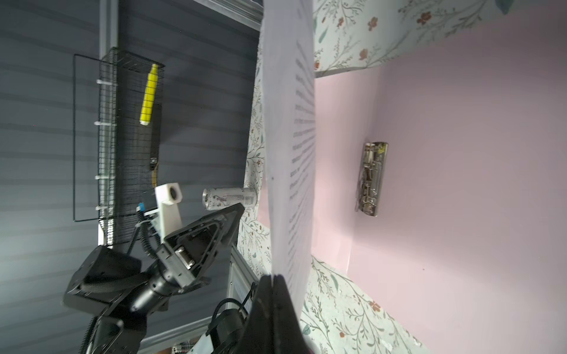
[request] open gripper how much for the silver metal clip seen at (x=375, y=149)?
[reply] 1.2 inches.
[request] Could you tell me how long the silver metal clip seen at (x=375, y=149) is in the real world?
[reply] 3.9 inches.
[request] camera to the silver metal clip seen at (x=375, y=149) distance pls
[reply] 11.2 inches.
